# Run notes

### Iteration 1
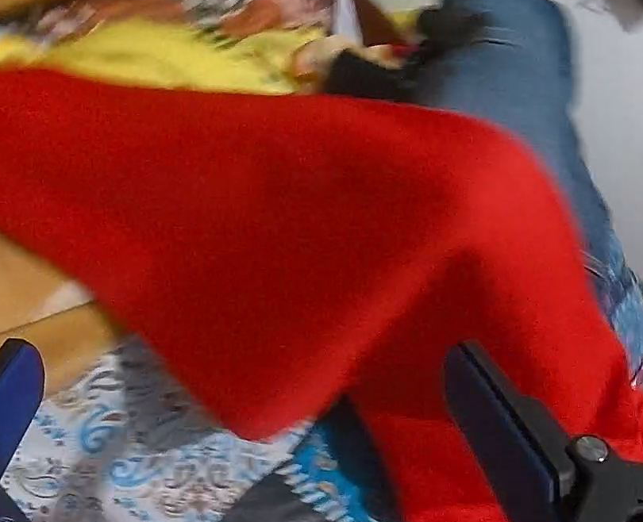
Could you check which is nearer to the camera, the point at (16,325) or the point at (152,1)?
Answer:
The point at (16,325) is closer.

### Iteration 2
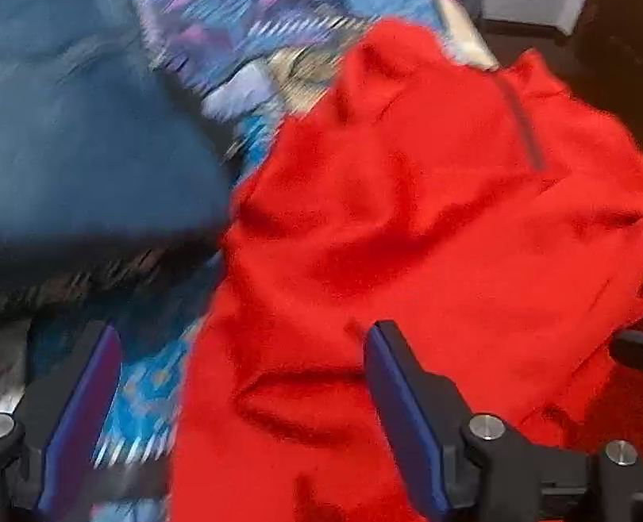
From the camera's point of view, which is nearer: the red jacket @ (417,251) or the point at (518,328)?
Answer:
The point at (518,328), I think.
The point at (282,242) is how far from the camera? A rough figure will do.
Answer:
Looks like 286 mm.

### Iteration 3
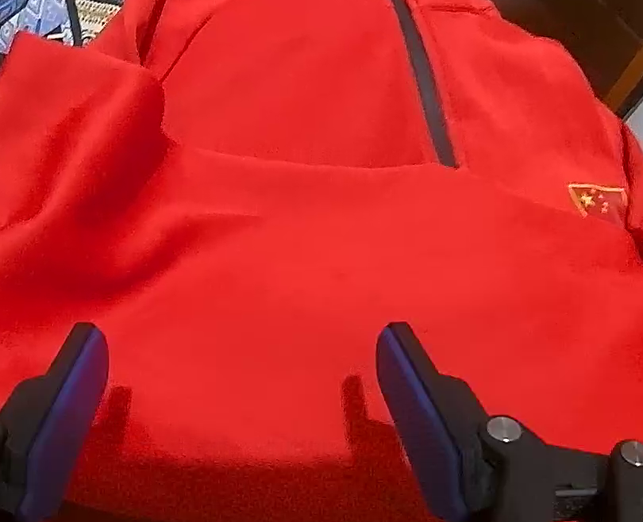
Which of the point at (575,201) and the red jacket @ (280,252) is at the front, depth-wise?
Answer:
The red jacket @ (280,252) is closer.
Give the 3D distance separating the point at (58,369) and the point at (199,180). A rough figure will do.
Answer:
Somewhere around 134 mm.
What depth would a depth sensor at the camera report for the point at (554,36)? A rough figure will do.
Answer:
Approximately 1622 mm.
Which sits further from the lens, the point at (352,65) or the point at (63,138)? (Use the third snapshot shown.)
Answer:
The farther one is the point at (352,65).

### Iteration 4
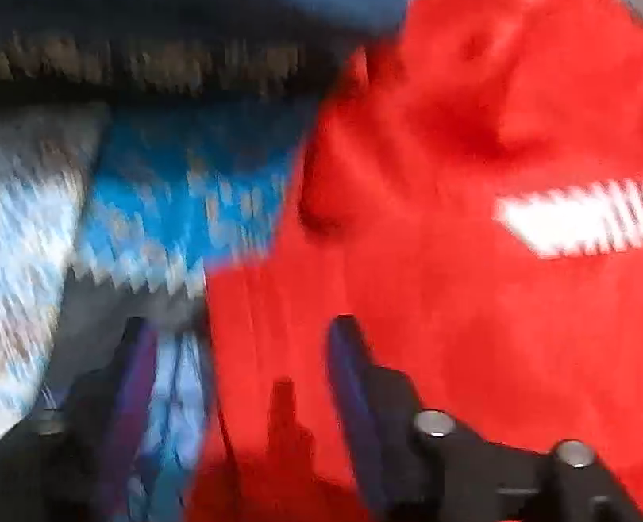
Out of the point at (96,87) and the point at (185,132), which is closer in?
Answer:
It looks like the point at (96,87) is nearer.
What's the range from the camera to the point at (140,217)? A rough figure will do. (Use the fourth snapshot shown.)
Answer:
About 242 mm.

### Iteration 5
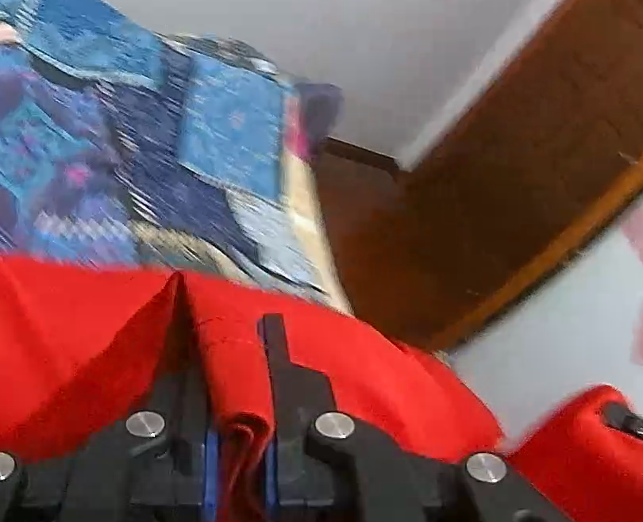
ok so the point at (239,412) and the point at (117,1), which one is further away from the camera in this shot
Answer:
the point at (117,1)
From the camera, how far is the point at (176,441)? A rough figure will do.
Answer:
About 77 mm.

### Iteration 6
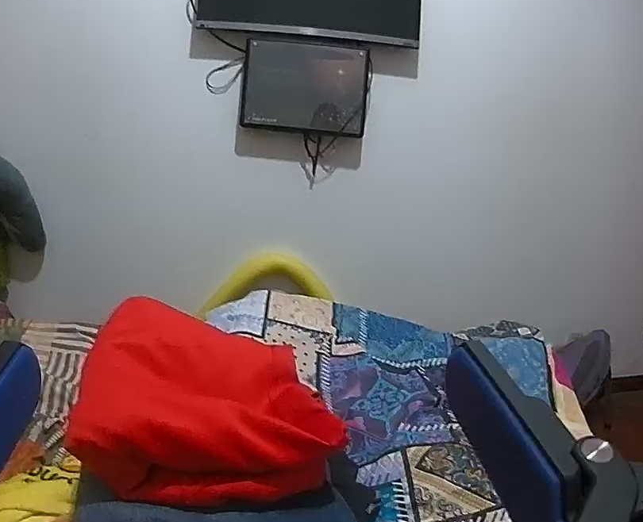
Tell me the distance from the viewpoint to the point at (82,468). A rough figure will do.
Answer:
Looks like 361 mm.
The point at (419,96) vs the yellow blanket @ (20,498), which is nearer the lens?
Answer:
The yellow blanket @ (20,498) is in front.
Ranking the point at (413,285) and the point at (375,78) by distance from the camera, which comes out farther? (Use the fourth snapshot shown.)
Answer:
Looks like the point at (375,78).
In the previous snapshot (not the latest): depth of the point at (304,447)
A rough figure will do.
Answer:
Somewhere near 79 mm.
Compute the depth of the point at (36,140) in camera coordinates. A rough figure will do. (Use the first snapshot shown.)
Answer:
Somewhere near 194 mm.
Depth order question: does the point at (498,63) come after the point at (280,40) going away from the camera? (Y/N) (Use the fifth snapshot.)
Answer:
Y
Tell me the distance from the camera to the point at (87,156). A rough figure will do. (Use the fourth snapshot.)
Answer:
I'd estimate 240 mm.
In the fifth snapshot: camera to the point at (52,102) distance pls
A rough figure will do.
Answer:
The depth is 372 mm.
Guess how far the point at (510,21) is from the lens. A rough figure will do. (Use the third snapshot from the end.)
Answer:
It's about 238 mm away.
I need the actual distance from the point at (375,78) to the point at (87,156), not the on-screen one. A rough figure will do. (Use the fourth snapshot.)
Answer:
Around 161 mm, point to point.
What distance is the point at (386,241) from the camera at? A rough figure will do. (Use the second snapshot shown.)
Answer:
I'd estimate 298 mm.
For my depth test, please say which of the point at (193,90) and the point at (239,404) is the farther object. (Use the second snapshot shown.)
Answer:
The point at (193,90) lies farther out.
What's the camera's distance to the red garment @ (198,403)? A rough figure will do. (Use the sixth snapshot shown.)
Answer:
Its depth is about 377 mm.
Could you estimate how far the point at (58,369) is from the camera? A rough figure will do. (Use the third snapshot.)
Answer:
Estimated at 89 mm.
